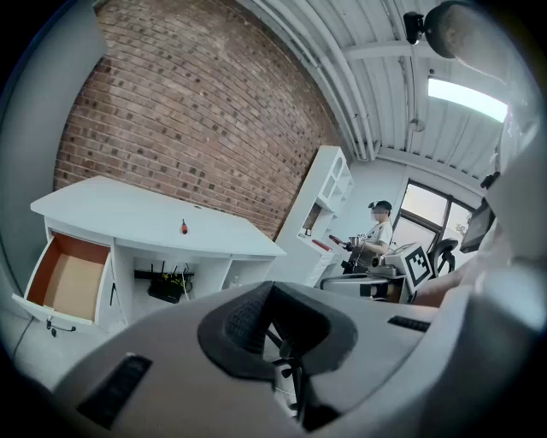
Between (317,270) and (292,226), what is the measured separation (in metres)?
0.592

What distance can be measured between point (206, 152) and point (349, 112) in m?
1.869

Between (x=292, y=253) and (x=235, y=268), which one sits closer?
(x=235, y=268)

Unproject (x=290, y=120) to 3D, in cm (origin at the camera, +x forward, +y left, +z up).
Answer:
(115.1, -18.5, 103.5)

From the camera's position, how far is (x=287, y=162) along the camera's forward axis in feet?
4.488

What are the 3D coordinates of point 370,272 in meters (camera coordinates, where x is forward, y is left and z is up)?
(0.210, -0.194, -0.106)

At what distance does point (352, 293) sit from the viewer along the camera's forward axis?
0.539 ft

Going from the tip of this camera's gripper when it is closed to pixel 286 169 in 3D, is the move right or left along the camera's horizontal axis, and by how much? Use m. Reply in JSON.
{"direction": "right", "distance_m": 0.153}

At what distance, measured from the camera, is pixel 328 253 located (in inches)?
53.80

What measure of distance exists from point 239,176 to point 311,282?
1.417 meters

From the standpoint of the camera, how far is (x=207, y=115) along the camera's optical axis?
0.721 m

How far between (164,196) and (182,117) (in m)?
0.556

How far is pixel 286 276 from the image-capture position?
144.8 centimetres

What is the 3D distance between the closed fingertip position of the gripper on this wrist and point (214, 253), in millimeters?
496

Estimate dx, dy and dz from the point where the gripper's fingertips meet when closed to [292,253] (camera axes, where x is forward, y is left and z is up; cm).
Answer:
(135.6, -22.8, -34.7)

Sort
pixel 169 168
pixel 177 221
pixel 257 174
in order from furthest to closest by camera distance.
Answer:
pixel 257 174
pixel 169 168
pixel 177 221

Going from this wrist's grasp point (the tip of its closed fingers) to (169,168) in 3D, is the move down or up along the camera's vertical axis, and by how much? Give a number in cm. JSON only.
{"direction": "up", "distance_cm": 40.7}

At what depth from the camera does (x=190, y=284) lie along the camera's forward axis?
1023 millimetres

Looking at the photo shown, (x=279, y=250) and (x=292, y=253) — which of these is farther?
(x=292, y=253)

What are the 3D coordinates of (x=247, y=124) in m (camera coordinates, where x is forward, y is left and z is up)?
(0.929, 0.208, 0.792)

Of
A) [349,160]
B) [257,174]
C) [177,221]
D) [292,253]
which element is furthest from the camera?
[349,160]

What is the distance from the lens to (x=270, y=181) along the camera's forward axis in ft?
4.346

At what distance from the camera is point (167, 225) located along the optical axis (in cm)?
46.9

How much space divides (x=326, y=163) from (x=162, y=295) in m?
2.073

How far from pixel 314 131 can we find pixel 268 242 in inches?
58.80

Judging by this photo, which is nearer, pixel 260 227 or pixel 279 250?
pixel 279 250

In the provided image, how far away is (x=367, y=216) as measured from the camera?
6.782 ft
